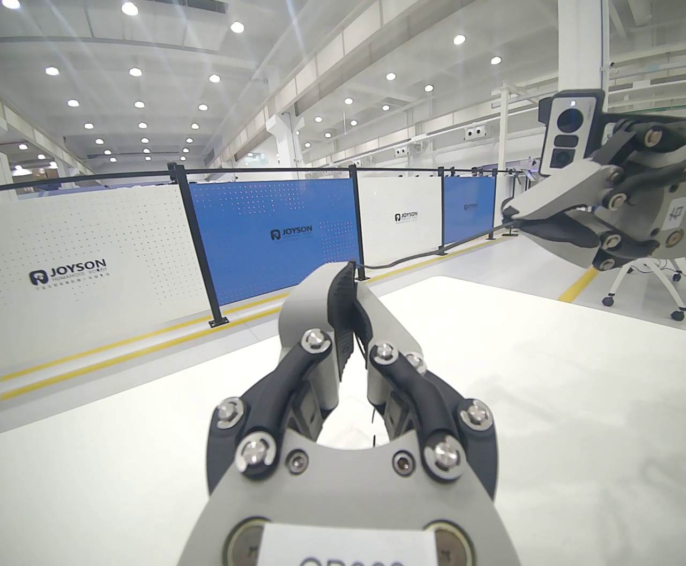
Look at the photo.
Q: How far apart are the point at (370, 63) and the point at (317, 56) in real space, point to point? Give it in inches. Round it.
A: 40
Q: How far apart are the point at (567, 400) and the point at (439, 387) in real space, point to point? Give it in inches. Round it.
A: 13
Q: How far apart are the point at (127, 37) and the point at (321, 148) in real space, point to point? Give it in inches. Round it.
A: 148
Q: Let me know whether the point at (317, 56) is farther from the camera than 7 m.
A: No
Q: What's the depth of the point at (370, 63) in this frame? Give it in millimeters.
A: 4771
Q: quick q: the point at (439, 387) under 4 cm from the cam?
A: No
